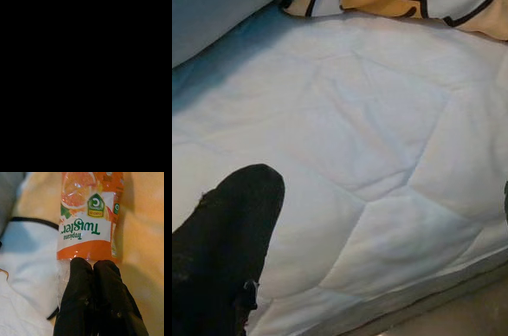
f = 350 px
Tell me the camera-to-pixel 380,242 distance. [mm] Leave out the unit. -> 280
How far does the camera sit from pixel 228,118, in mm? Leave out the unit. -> 301
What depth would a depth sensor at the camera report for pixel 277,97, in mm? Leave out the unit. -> 299
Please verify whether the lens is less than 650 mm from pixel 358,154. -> Yes.
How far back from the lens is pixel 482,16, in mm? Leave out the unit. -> 273
